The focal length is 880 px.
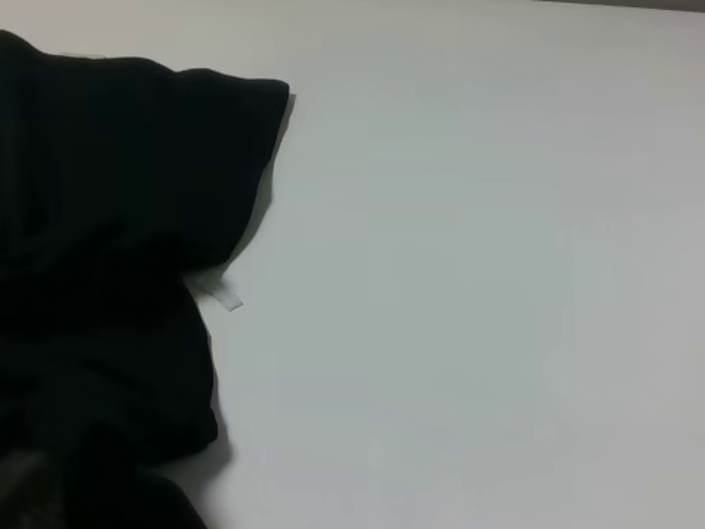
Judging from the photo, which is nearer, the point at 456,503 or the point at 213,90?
the point at 456,503

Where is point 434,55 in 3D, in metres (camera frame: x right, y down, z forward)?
(0.058, -0.148, 0.630)

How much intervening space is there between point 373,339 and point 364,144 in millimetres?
160

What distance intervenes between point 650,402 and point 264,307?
0.656 ft

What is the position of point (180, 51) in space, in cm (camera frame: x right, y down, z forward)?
(-12.0, -14.9, 62.9)

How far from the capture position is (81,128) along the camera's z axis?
1.642 ft

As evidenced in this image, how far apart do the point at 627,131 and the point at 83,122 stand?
336 mm

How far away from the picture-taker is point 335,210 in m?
0.520

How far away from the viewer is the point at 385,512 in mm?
383

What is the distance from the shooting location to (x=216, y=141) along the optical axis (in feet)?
1.717

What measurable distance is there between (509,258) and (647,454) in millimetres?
136

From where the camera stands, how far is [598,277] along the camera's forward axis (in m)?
0.484

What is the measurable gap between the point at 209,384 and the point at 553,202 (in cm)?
23.7

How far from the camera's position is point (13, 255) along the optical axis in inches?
16.74

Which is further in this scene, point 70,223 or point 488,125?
point 488,125

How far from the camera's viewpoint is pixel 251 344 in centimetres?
45.0

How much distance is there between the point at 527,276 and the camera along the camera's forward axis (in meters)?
0.484

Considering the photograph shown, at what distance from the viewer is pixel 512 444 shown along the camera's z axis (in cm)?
40.8

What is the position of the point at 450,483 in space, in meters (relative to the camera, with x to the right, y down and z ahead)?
(0.044, 0.098, 0.393)

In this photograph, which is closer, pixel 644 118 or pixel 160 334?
pixel 160 334

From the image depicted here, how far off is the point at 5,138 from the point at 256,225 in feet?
0.455
